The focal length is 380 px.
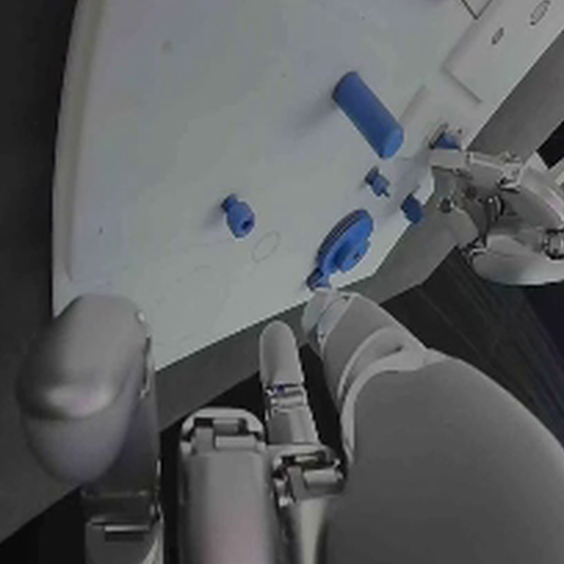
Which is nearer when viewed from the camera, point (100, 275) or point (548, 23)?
point (100, 275)

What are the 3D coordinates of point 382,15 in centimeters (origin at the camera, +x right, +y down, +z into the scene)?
(4.2, -10.7, 16.8)

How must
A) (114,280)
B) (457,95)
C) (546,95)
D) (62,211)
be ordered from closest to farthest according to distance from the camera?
(62,211), (114,280), (457,95), (546,95)

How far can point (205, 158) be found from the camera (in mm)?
160

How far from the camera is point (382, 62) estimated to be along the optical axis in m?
0.196

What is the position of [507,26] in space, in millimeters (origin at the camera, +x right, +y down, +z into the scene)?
(152, -165, 230)

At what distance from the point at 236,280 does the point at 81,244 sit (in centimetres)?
14.1

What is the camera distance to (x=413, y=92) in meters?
0.245

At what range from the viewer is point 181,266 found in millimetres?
219

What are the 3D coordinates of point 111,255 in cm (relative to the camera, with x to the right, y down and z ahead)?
(-7.2, -1.2, 15.6)

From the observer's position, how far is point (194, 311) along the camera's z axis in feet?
0.852

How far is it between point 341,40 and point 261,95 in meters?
0.043

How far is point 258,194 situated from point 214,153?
4.7 cm

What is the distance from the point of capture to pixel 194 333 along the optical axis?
0.919 ft

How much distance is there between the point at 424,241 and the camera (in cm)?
58.2

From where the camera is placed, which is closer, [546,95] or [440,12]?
[440,12]

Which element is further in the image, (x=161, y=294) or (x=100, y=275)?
(x=161, y=294)

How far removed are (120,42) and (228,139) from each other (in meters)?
0.064

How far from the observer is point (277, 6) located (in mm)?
132

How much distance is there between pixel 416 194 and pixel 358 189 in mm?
122

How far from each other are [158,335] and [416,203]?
27.0cm

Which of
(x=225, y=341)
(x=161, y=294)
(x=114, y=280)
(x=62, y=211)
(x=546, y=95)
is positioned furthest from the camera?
(x=546, y=95)

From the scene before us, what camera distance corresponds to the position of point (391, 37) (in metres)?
0.185
